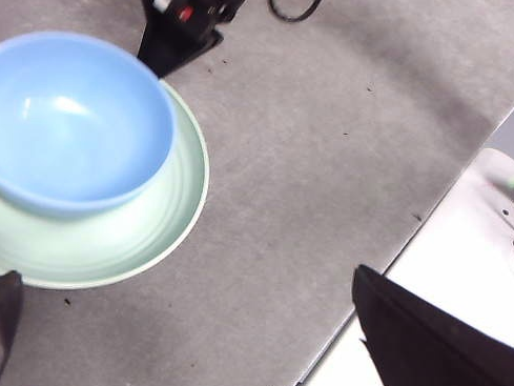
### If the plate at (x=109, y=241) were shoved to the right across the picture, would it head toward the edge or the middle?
the middle

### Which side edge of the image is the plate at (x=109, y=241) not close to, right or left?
right

